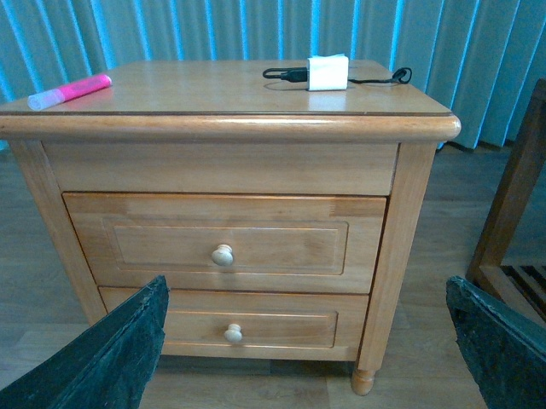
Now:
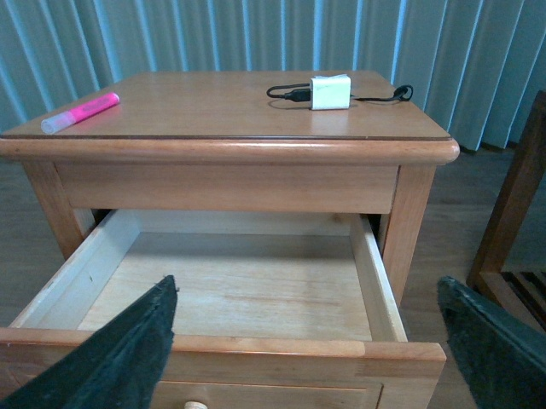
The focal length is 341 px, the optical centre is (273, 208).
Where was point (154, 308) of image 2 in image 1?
on the gripper
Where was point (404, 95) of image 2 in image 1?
[403, 78]
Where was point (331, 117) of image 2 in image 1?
[328, 96]
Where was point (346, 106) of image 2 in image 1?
[344, 87]
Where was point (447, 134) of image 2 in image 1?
[448, 110]
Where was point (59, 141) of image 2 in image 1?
[47, 117]
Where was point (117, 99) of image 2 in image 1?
[109, 81]
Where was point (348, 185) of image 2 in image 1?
[346, 164]
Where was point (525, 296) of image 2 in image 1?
[526, 289]
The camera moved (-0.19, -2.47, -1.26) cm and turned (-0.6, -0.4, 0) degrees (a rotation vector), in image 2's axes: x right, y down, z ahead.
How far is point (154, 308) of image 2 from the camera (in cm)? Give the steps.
Same point in image 1: it moves with the camera, so can't triangulate
Depth by eye ~ 8.2 cm
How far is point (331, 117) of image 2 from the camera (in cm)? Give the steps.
Same point in image 1: (328, 96)
Lens distortion: small
Corrected for the turn = (328, 96) rotated by (0.6, 0.4, 0) degrees = (331, 92)
Parallax in y = 92 - 117 = -25 px
Pixels from centre = 92 - 208 = -116 px
Depth = (focal length * move down - pixels from centre * move ahead) / parallax = (341 * (-2.47) - (-116) * (-1.26)) / (-25) = (-842.27 - 146.16) / (-25) = -988.43 / (-25) = 39.5 cm
